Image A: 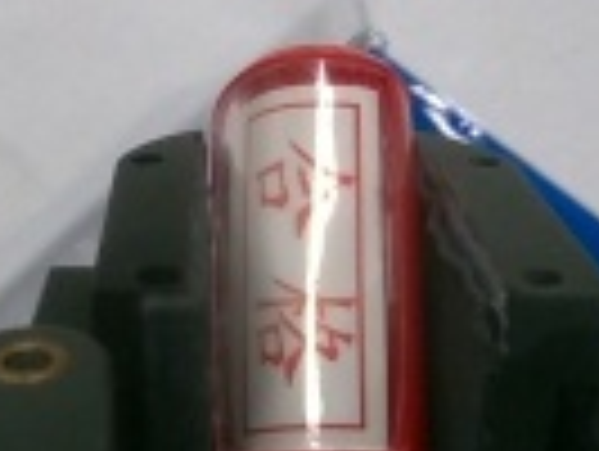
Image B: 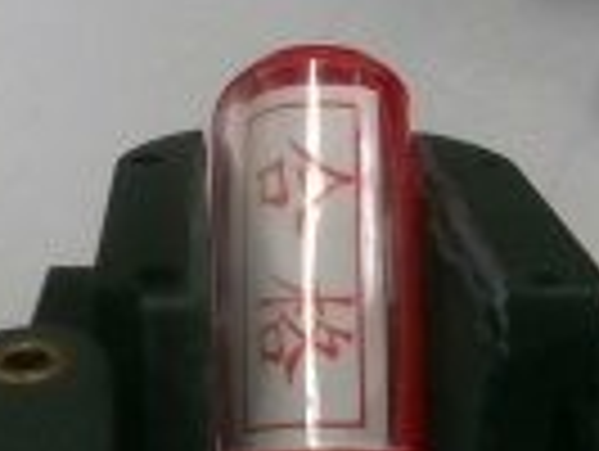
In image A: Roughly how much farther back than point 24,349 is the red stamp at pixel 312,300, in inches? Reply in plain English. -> 0.8in, approximately.
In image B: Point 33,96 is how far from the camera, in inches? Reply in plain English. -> Looks like 12.2in.
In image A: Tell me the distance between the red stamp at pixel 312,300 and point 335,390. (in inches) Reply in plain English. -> About 0.4in, straight-line.
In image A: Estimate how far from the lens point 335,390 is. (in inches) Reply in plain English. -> Roughly 3.8in.
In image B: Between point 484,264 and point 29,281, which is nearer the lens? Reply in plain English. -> Point 484,264, I think.
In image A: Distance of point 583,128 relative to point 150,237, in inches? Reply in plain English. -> roughly 5.2in
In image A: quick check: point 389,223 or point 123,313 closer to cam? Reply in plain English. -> I'd say point 123,313.
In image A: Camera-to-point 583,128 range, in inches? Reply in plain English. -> That's 8.0in.
